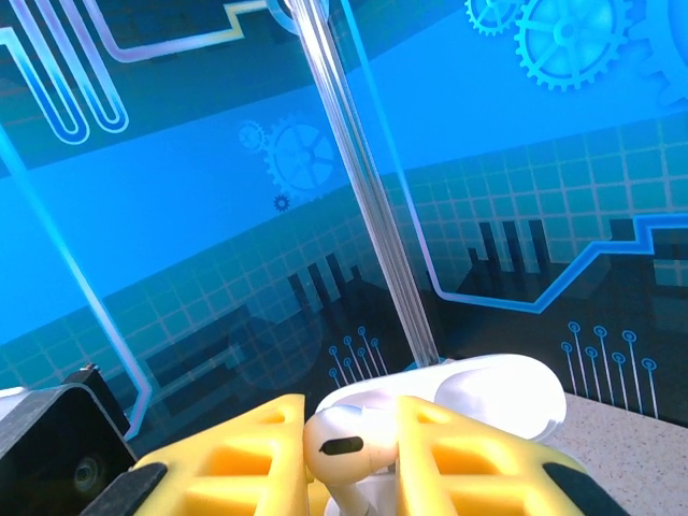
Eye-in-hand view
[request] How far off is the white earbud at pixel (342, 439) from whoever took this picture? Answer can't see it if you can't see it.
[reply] 7.9 cm
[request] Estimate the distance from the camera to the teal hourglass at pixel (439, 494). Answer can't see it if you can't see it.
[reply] can't see it
